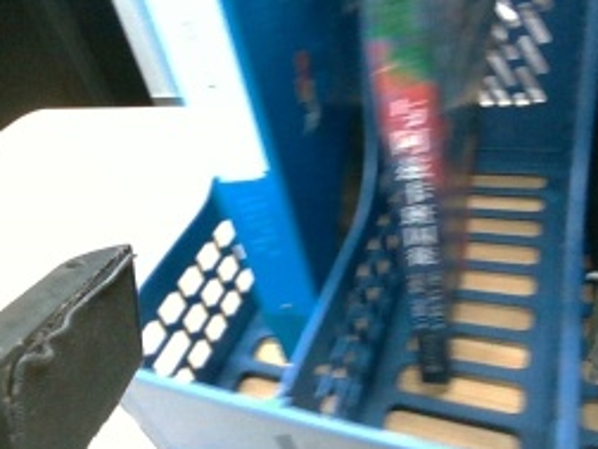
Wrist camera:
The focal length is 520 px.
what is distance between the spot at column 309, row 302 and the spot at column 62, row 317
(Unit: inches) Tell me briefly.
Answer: Estimated: 6.7 in.
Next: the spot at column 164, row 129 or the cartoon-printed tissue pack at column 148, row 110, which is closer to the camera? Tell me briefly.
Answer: The camera can't see the cartoon-printed tissue pack from here.
